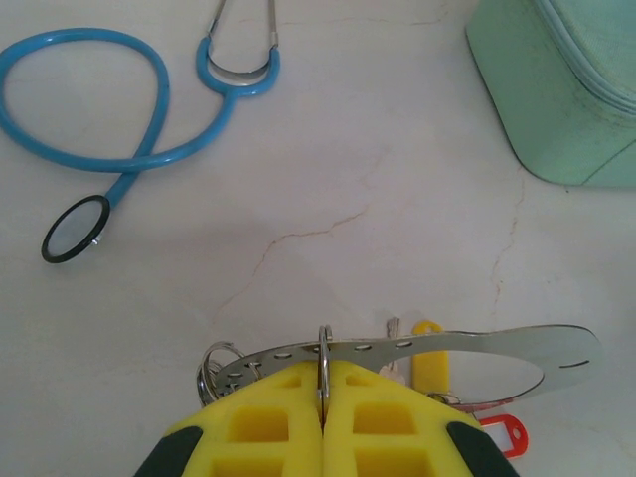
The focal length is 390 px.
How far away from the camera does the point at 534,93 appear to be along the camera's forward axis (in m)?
0.31

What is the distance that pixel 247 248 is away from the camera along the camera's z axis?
0.815 feet

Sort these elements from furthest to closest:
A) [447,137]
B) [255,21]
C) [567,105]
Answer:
[255,21] > [447,137] > [567,105]

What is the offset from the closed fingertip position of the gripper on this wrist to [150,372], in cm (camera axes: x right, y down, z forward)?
(-9.0, 3.6, 11.2)

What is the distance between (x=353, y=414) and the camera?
0.07 m

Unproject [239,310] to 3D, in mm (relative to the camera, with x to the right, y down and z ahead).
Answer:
(-46, 43, 229)

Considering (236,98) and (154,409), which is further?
(236,98)

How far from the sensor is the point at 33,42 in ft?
0.94

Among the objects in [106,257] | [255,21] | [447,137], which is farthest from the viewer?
[255,21]

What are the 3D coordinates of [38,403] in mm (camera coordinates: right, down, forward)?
(-137, 81, 189)

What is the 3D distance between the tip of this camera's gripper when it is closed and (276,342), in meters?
0.14

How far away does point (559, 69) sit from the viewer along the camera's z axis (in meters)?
0.28

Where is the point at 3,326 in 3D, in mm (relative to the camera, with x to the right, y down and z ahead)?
(-165, 46, 202)

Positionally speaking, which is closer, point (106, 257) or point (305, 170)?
point (106, 257)

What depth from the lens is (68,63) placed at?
290 millimetres

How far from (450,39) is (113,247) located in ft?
1.22

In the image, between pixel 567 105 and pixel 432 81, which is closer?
pixel 567 105

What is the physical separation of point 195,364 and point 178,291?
4.3 cm

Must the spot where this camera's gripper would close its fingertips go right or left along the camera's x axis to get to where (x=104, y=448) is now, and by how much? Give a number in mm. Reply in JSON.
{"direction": "left", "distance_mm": 105}

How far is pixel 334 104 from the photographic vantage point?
0.32m

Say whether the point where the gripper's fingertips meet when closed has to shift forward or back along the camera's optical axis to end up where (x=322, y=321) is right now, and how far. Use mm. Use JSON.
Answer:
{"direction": "forward", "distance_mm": 142}

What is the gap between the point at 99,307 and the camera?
0.21m

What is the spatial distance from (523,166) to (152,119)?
0.30 meters

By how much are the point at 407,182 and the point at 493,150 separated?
0.09 metres

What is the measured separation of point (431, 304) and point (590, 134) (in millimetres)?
172

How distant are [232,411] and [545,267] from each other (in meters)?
0.28

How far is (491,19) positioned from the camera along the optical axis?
0.36m
